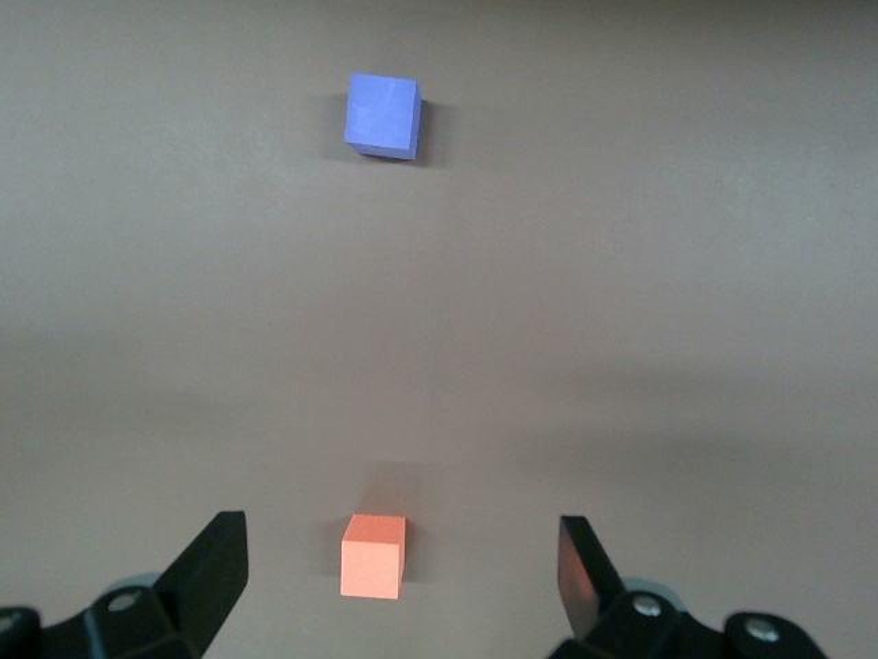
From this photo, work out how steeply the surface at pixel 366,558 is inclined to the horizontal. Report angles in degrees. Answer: 4
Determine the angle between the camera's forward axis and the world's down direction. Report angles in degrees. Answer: 10
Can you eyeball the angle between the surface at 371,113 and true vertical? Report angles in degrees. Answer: 87
